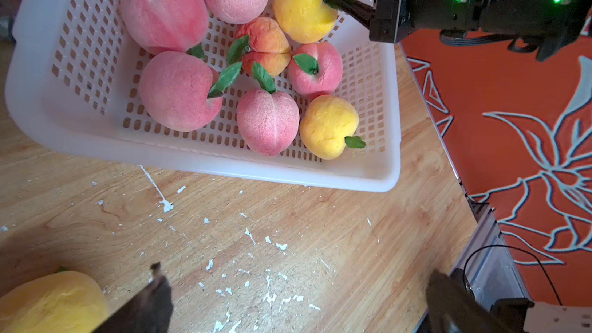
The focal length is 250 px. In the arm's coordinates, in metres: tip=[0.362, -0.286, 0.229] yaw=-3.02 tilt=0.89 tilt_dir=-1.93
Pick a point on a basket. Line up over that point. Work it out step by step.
Basket: at (77, 62)
Spot straight below the gripper: (197, 250)
Error right in the picture ≈ -0.116 m
Error up in the picture ≈ 0.137 m
Picture right, in the arm's axes = (cos(yaw), sin(yaw)) = (cos(-3.02), sin(-3.02)) = (-0.993, -0.121)
Picture up, in the arm's axes = (-sin(yaw), cos(yaw)) = (0.121, -0.993)
Move = error right × picture right + error up × picture up = -0.116 × (-0.993, -0.121) + 0.137 × (0.121, -0.993) = (0.132, -0.122) m
New position = tip + move = (0.362, -0.286) + (0.132, -0.122) = (0.494, -0.408) m
Distance to move = √(0.132² + (-0.122)²) = 0.180 m
Lined up before the move (within 0.02 m)? 0.180 ≥ 0.02, so no
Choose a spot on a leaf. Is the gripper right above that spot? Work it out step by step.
Leaf: at (228, 76)
Spot straight below the gripper: (197, 250)
Error right in the picture ≈ 0.000 m
Error up in the picture ≈ 0.159 m
Picture right, in the arm's axes = (cos(yaw), sin(yaw)) = (cos(-3.02), sin(-3.02)) = (-0.993, -0.121)
Picture up, in the arm's axes = (-sin(yaw), cos(yaw)) = (0.121, -0.993)
Move = error right × picture right + error up × picture up = 0.000 × (-0.993, -0.121) + 0.159 × (0.121, -0.993) = (0.019, -0.158) m
New position = tip + move = (0.362, -0.286) + (0.019, -0.158) = (0.381, -0.444) m
Distance to move = √(0.019² + (-0.158)²) = 0.159 m
Lined up (within 0.02 m)? 0.159 ≥ 0.02, so no
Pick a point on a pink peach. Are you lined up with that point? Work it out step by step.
Pink peach: at (313, 85)
Spot straight below the gripper: (197, 250)
Error right in the picture ≈ 0.116 m
Error up in the picture ≈ 0.188 m
Picture right, in the arm's axes = (cos(yaw), sin(yaw)) = (cos(-3.02), sin(-3.02)) = (-0.993, -0.121)
Picture up, in the arm's axes = (-sin(yaw), cos(yaw)) = (0.121, -0.993)
Move = error right × picture right + error up × picture up = 0.116 × (-0.993, -0.121) + 0.188 × (0.121, -0.993) = (-0.092, -0.201) m
New position = tip + move = (0.362, -0.286) + (-0.092, -0.201) = (0.270, -0.487) m
Distance to move = √((-0.092)² + (-0.201)²) = 0.221 m
Lined up (within 0.02 m)? 0.221 ≥ 0.02, so no
